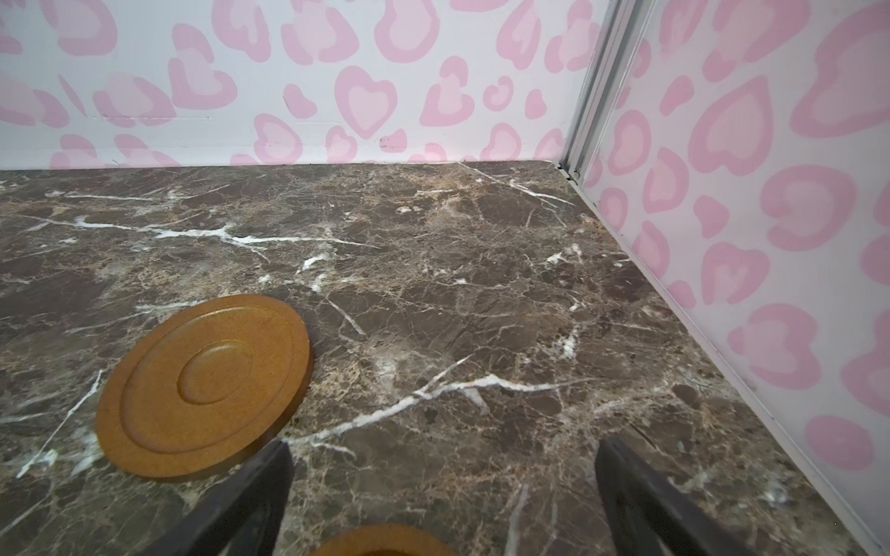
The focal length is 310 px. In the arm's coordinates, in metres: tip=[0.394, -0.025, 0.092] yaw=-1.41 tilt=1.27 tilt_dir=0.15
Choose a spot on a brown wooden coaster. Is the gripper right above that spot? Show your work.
Brown wooden coaster: at (208, 385)
Going straight down, the gripper lands at: (431, 520)
Gap right in the image ≈ -0.133 m
Gap up in the image ≈ 0.060 m
Image right, in the arm's axes = (cos(yaw), sin(yaw)) = (cos(-1.41), sin(-1.41)) = (0.160, -0.987)
Image up, in the arm's axes = (-sin(yaw), cos(yaw)) = (0.987, 0.160)
Move = gap right × image right + gap up × image up = -0.133 × (0.160, -0.987) + 0.060 × (0.987, 0.160) = (0.038, 0.141) m
Goal = tip + move = (0.394, -0.025) + (0.038, 0.141) = (0.432, 0.116) m
Length of the move = √(0.038² + 0.141²) = 0.146 m
Lined up (within 0.02 m)? 0.146 ≥ 0.02, so no
